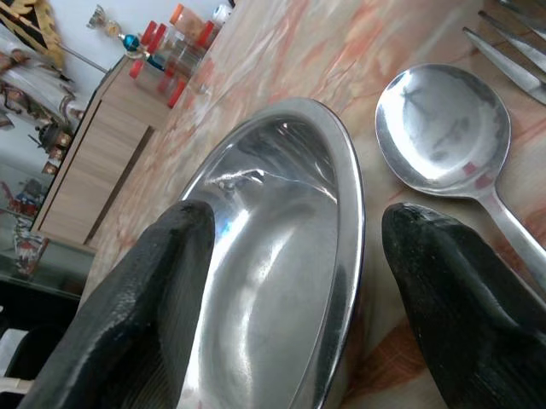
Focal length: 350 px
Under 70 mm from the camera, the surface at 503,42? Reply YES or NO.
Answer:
NO
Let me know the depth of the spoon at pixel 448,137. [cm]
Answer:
11.1
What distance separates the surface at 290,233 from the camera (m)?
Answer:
0.179
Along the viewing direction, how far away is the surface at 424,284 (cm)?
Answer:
7.8
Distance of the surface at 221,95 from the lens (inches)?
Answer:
18.2
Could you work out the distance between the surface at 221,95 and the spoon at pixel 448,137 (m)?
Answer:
0.393
